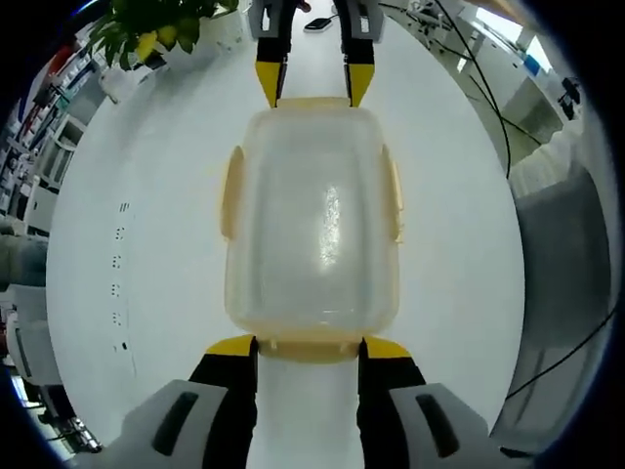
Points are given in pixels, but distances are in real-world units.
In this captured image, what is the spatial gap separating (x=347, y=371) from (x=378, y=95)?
35.5cm

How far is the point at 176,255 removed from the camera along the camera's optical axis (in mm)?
202

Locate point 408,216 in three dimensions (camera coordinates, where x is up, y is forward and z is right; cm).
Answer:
(2.7, 19.8, 10.4)

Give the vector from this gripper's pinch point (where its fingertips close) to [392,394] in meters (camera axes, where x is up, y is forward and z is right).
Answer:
(-0.003, -0.071, 0.032)

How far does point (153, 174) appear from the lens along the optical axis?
0.230 m

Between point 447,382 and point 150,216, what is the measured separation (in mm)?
425

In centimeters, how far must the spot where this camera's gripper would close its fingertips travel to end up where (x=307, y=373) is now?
8.8

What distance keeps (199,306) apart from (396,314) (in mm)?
201

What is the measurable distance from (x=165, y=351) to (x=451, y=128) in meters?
0.495

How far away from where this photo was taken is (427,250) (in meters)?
0.189

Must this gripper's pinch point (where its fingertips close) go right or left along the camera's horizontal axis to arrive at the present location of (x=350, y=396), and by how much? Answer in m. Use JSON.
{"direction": "right", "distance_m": 0.044}

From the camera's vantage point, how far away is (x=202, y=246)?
0.664 feet

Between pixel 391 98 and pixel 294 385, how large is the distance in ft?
1.265

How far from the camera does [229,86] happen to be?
0.849 feet

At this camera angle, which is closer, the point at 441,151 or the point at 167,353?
the point at 167,353

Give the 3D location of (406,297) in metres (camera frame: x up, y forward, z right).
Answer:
(-0.054, 0.182, 0.096)

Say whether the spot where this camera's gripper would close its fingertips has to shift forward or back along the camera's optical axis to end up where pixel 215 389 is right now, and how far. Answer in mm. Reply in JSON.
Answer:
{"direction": "back", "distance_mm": 70}

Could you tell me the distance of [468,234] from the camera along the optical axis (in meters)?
0.189

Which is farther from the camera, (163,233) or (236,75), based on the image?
(236,75)

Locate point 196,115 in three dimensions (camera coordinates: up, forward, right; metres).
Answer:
(0.201, 0.248, -0.179)

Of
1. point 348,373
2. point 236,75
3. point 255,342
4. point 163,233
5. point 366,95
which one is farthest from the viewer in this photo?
point 236,75

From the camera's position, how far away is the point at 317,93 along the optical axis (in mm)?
240

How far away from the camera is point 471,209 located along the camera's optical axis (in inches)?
7.67

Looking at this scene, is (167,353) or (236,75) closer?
(167,353)

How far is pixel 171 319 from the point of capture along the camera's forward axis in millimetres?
187

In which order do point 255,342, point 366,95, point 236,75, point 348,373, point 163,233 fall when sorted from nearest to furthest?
1. point 255,342
2. point 348,373
3. point 163,233
4. point 366,95
5. point 236,75

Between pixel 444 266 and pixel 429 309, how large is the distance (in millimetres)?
49
